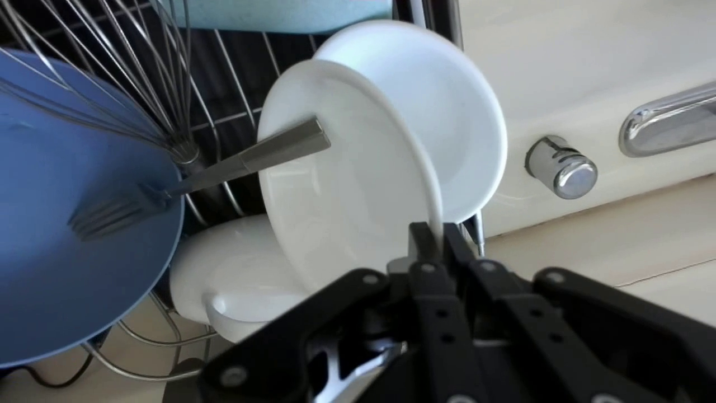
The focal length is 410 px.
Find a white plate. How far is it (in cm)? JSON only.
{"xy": [423, 73], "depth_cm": 21.1}
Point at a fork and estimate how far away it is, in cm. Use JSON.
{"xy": [110, 214], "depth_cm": 28.4}
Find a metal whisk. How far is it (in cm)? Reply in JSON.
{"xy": [132, 52], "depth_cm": 27.6}
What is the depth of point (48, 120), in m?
0.28
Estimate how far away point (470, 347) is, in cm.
8.6
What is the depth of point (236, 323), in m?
0.27
